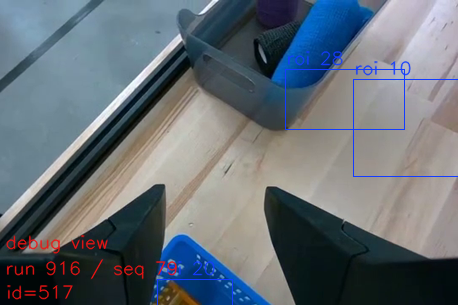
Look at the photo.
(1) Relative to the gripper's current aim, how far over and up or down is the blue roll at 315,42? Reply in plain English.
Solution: 9.8 cm right and 6.7 cm up in the end effector's frame.
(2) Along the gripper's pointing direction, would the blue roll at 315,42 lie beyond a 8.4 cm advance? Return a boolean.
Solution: True
